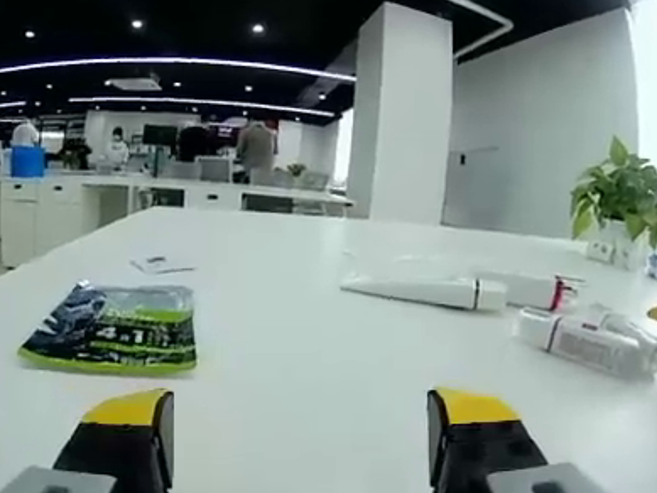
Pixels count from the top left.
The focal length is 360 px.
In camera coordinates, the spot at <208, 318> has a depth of 0.34 metres.
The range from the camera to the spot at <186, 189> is 2.26 metres.
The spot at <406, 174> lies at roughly 2.80 metres from the camera.
